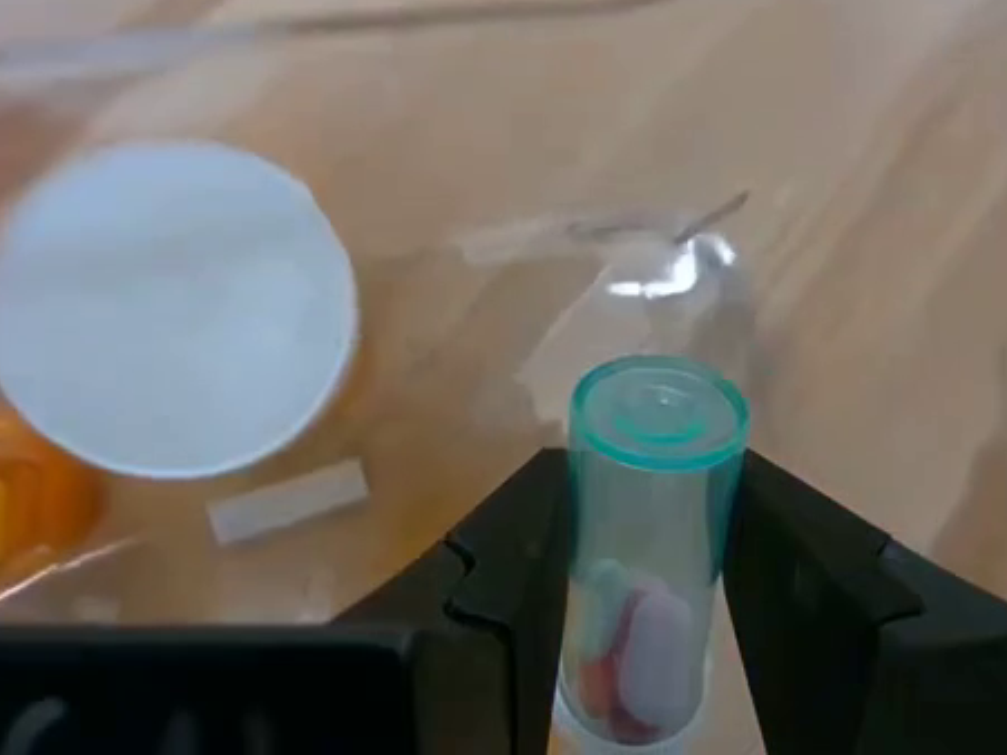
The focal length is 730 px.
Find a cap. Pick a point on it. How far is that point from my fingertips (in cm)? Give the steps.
Where the fingertips would meet: at (652, 485), depth ≈ 11.0 cm
Cap: at (657, 407), depth ≈ 9.5 cm
Forward = object depth - fingertip depth = 9.5 - 11.0 = -1.5 cm
Right of the fingertips ≈ -0.1 cm
Down from the fingertips ≈ -1.3 cm
Total distance = √(forward² + right² + down²) = √((-1.5)² + (-0.1)² + (-1.3)²) = 2.0 cm
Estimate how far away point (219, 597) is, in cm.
15.3
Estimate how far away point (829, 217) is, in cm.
19.7
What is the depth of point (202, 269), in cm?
9.8
